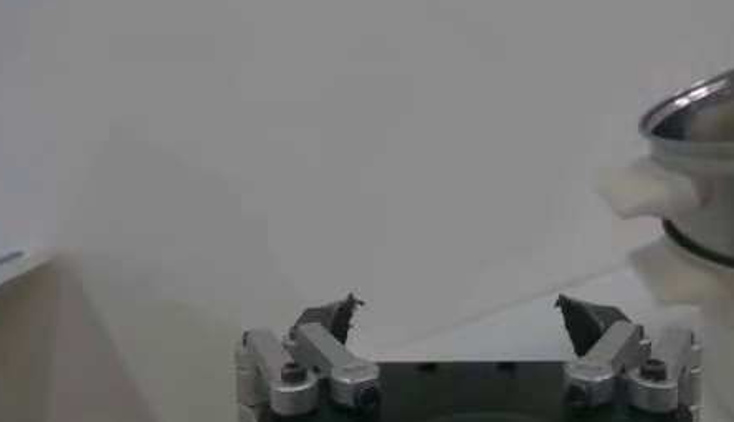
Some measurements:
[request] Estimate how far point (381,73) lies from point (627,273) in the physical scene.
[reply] From point (627,273) to point (381,73) it is 37.9cm.
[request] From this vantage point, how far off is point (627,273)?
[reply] Point (627,273) has a depth from the camera of 63.5cm.
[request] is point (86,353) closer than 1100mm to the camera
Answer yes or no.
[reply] yes
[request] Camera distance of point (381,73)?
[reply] The camera is separated from point (381,73) by 60.8cm.
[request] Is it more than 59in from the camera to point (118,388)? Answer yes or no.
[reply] no
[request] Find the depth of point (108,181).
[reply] Point (108,181) appears at a camera distance of 64.5cm.
